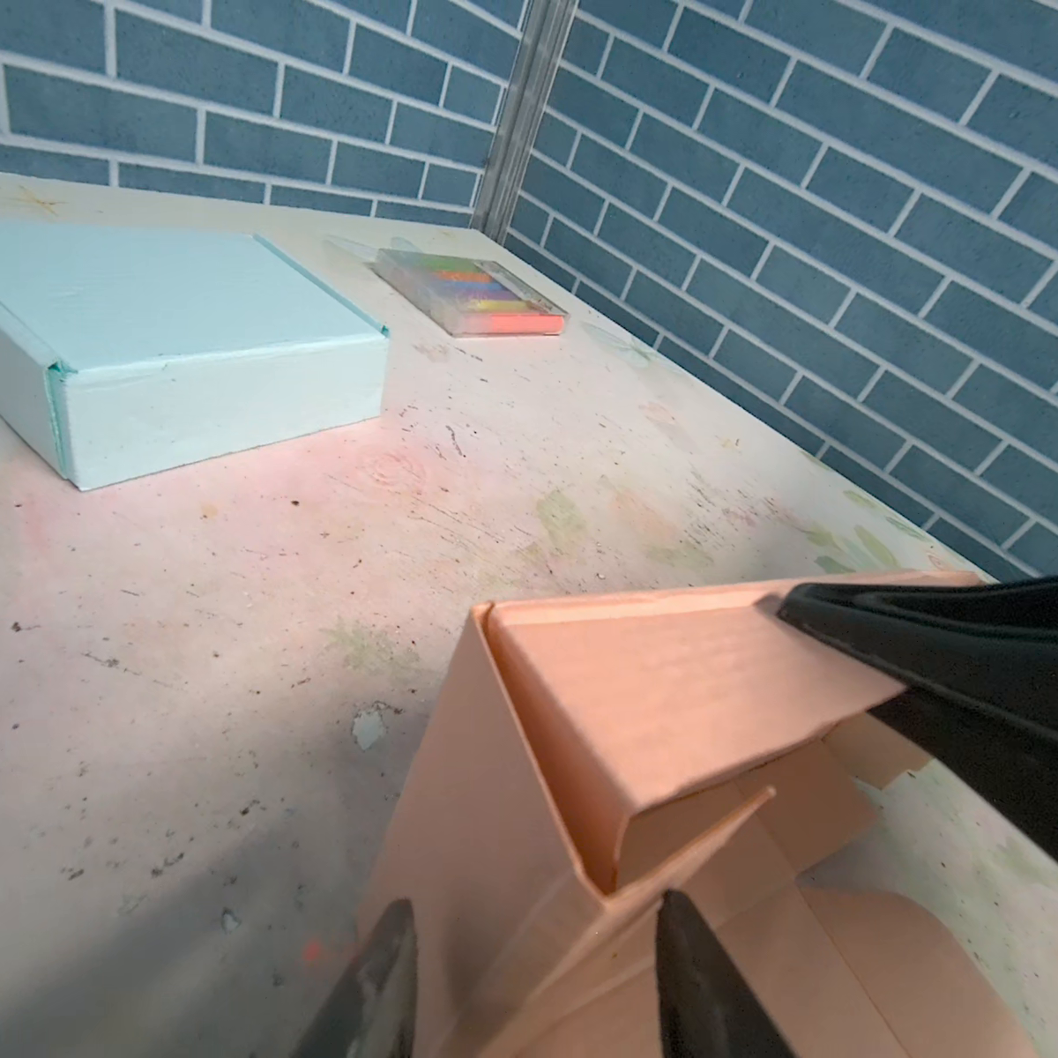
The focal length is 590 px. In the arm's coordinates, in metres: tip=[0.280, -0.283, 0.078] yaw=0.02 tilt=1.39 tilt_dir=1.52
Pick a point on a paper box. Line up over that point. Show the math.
Paper box: at (646, 743)
Where the gripper would land: (527, 922)
Gap right in the image ≈ 0.002 m
Gap up in the image ≈ 0.006 m
Image right, in the arm's axes = (cos(yaw), sin(yaw)) = (cos(0.02), sin(0.02)) = (1.000, 0.020)
Image up, in the arm's axes = (-sin(yaw), cos(yaw)) = (-0.020, 1.000)
Move = gap right × image right + gap up × image up = 0.002 × (1.000, 0.020) + 0.006 × (-0.020, 1.000) = (0.002, 0.006) m
Goal = tip + move = (0.280, -0.283) + (0.002, 0.006) = (0.282, -0.277) m
Distance to move = √(0.002² + 0.006²) = 0.006 m
Already lined up (within 0.02 m)? 0.006 < 0.02, so yes
